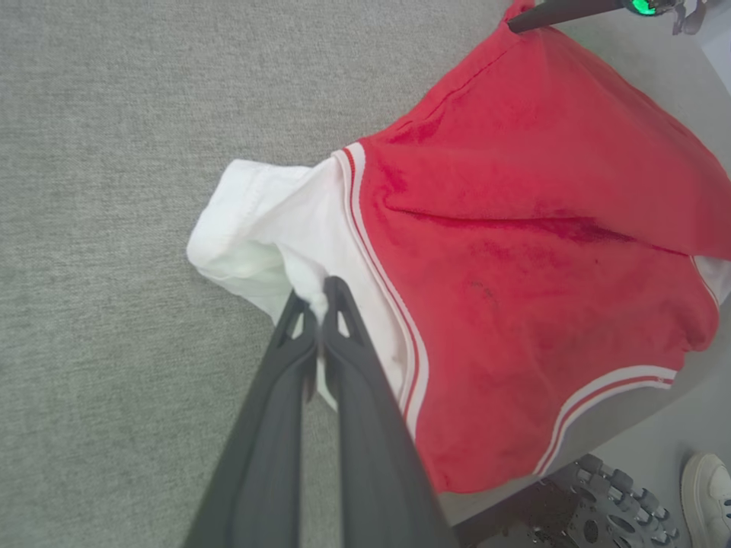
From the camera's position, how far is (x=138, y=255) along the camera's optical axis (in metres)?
0.14

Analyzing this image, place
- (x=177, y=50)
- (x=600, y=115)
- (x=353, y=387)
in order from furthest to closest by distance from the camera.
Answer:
(x=600, y=115) > (x=177, y=50) > (x=353, y=387)

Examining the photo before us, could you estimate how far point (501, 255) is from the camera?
219mm

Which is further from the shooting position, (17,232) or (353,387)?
(17,232)

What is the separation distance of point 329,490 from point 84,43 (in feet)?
0.75

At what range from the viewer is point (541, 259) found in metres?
0.23

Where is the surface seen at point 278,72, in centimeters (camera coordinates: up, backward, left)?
(10.5, -18.7, 4.5)

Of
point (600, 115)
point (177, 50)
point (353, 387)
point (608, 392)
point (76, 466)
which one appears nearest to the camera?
point (353, 387)

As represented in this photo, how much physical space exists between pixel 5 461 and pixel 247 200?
0.410ft

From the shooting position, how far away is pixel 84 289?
13.2 centimetres

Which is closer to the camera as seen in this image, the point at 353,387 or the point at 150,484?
the point at 353,387

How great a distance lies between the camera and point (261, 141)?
0.570ft

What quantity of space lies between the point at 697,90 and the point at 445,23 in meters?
0.33

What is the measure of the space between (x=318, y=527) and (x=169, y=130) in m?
0.18

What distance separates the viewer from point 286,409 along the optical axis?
6.4 cm

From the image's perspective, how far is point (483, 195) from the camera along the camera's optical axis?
0.20 metres

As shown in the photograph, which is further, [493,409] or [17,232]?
[493,409]

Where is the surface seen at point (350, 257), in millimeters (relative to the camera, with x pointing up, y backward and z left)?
(8, -165, 6)

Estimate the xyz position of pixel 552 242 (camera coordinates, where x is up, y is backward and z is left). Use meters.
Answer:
(0.020, -0.237, -0.114)

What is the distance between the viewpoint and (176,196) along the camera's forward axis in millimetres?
152

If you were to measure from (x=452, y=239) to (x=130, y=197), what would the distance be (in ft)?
0.51

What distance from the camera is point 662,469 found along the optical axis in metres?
0.87

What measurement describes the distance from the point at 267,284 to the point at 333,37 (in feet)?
0.50
